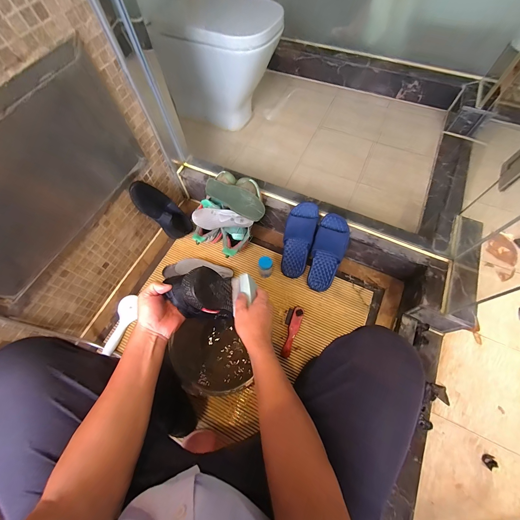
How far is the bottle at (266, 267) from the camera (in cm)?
87.9
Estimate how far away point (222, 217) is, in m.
0.856
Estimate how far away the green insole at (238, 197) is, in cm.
85.1
